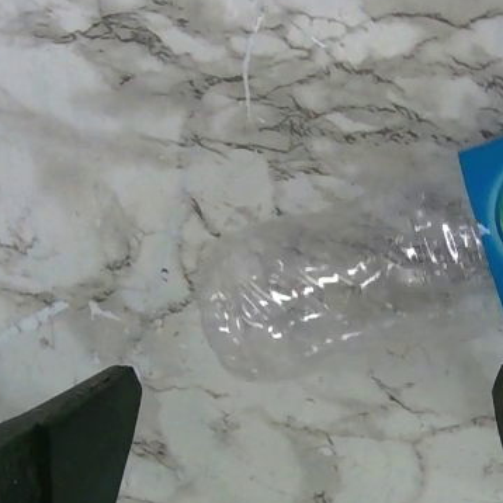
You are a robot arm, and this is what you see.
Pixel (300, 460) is 0 mm above the table.
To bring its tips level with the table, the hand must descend 119 mm.
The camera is 252 mm above the table.
